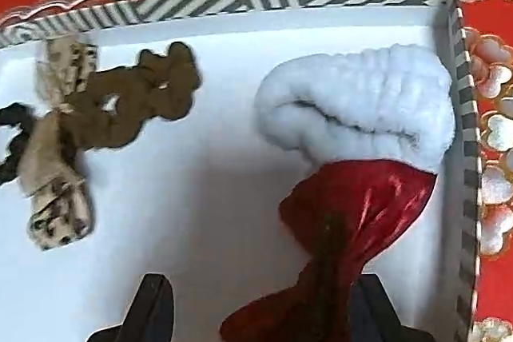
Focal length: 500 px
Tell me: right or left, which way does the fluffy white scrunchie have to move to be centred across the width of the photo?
left
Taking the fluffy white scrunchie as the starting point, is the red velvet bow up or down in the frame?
down
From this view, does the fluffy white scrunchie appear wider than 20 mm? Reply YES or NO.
YES
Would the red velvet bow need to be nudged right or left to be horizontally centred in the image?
left
